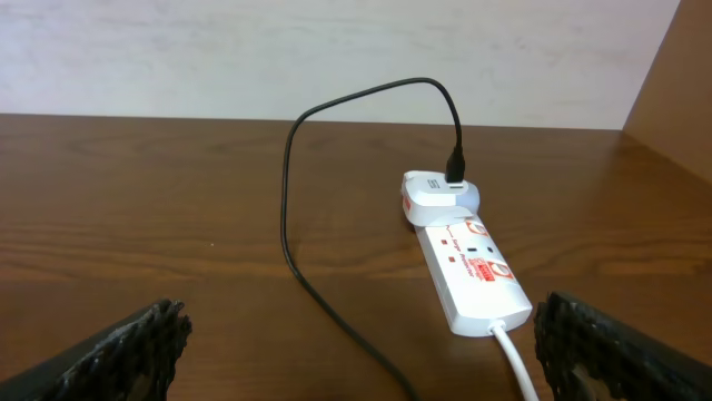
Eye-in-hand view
1. Seen in this image, does the gripper lie left or right of the socket near 473,267?
left
2. Is the charger near 438,199 close enough for the gripper's fingertips, given they can travel 500 millimetres at most? True or false?
True
